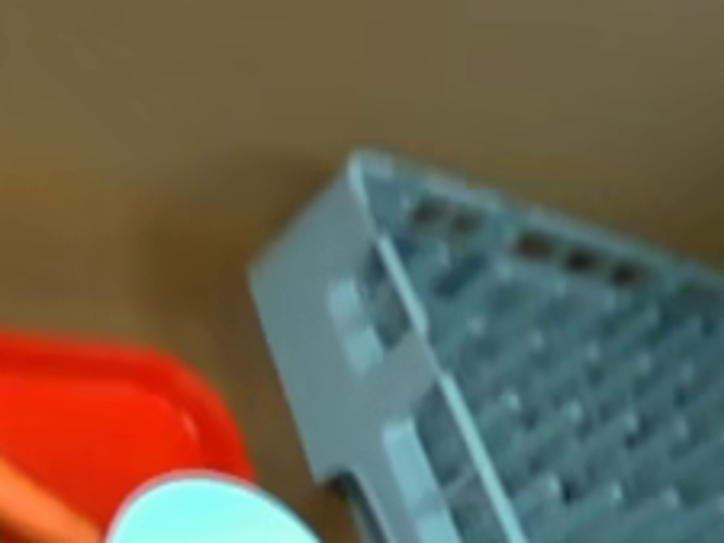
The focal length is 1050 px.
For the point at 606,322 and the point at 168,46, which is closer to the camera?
the point at 168,46

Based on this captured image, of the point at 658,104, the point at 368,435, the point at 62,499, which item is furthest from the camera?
the point at 658,104

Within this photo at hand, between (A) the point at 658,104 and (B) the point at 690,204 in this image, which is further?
(B) the point at 690,204

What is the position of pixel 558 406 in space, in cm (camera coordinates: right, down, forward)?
(12.8, 9.0, 70.0)

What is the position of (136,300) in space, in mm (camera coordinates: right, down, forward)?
(-126, 16, 572)

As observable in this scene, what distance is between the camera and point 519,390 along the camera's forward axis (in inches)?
27.00

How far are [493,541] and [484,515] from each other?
0.013 m

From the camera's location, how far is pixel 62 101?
573 millimetres

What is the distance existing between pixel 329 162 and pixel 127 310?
0.178m

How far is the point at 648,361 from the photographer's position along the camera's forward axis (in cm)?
77.6

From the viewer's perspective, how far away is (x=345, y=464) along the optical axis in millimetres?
548

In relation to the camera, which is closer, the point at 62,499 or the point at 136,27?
the point at 62,499

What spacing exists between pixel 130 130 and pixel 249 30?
91 millimetres

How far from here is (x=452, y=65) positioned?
0.646 metres

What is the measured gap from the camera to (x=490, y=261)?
0.730 meters

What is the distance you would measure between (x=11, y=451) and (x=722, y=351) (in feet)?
2.013

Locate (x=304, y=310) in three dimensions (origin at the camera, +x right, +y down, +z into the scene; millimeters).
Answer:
(-35, 23, 604)

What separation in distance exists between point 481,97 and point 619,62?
0.092 m

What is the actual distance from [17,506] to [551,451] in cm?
35.1

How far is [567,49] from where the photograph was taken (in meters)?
0.668

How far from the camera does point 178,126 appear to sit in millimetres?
613

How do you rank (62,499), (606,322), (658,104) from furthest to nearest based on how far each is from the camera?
(606,322)
(658,104)
(62,499)

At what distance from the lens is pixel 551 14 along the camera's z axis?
64.1cm
